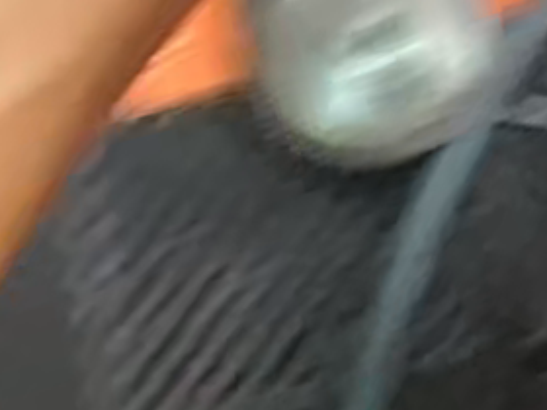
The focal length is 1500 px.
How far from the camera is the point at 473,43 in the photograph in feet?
2.38

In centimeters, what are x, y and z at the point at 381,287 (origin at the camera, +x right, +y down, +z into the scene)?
(5.1, 3.9, 70.1)

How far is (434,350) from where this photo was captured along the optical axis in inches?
26.70

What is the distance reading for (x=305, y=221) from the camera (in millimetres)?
737

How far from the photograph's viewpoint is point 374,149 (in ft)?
2.37

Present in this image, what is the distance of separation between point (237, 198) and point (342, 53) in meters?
0.09

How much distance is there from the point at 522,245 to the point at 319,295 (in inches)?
3.94

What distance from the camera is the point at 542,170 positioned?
2.331 ft

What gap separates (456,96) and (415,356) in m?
0.13

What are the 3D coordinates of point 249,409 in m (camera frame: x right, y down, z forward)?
(-0.011, 0.094, 0.696)

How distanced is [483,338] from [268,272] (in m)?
0.11

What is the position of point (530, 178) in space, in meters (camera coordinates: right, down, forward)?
(0.123, -0.012, 0.710)

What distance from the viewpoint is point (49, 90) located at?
31.9 cm

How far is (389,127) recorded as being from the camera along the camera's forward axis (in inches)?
28.18

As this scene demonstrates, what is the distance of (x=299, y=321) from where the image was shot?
714mm

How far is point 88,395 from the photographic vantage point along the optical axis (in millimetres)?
705

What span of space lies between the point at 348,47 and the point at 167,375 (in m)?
0.18
